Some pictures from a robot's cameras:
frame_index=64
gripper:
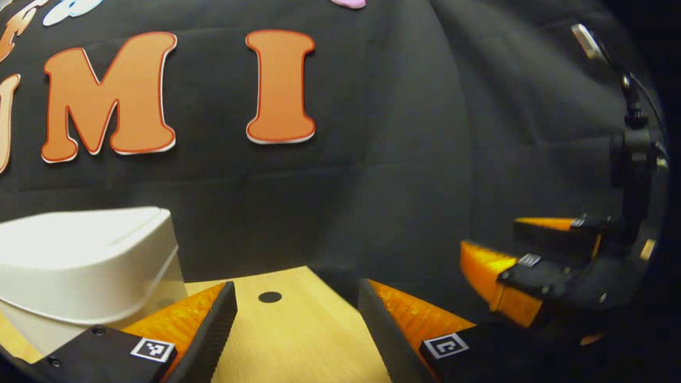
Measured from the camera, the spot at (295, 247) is 66 cm away.
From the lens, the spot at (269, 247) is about 63 cm away.
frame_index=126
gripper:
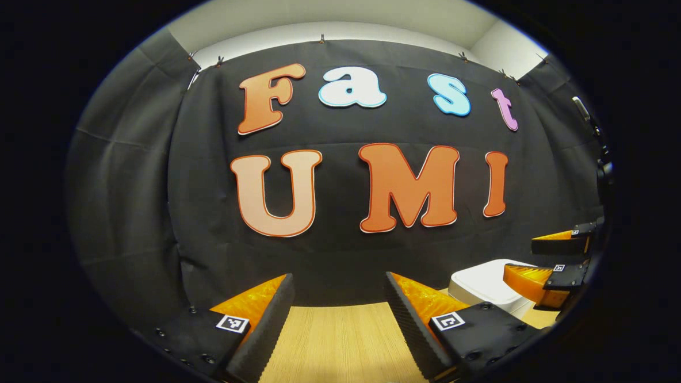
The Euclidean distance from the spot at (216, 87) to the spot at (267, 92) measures 28 cm.
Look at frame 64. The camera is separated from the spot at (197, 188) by 49 cm.
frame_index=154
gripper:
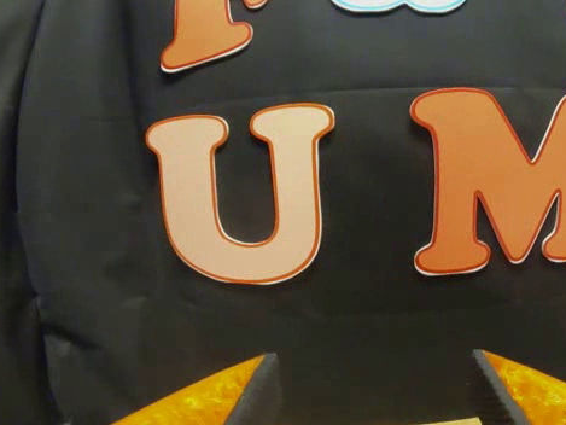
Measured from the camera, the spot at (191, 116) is 59 cm away.
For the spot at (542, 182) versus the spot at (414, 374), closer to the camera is the spot at (542, 182).
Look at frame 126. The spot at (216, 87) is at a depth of 53 cm.
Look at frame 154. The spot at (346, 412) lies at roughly 62 cm from the camera.
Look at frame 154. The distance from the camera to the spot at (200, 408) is 11 cm.
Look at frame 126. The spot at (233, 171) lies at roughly 55 cm from the camera.
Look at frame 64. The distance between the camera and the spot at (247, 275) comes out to 62 cm.
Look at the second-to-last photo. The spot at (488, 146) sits 57 cm from the camera.
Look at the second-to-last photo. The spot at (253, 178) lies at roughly 55 cm from the camera.
